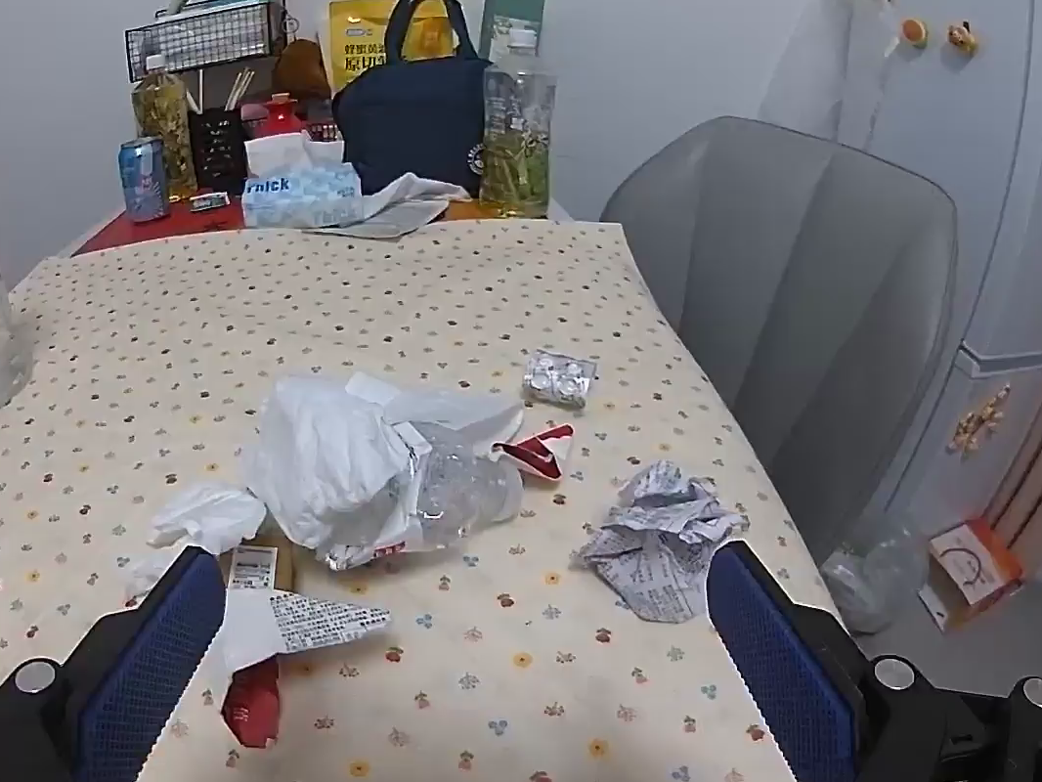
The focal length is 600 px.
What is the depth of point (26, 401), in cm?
37.6
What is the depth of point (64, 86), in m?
0.88
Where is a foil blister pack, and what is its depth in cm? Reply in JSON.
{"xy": [561, 377], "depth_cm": 37.6}
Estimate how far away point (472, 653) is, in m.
0.23
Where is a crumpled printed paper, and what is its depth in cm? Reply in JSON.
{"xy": [664, 539], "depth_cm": 24.1}
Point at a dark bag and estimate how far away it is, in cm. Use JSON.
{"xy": [410, 123], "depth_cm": 72.2}
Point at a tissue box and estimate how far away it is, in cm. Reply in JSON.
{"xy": [302, 196], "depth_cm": 64.2}
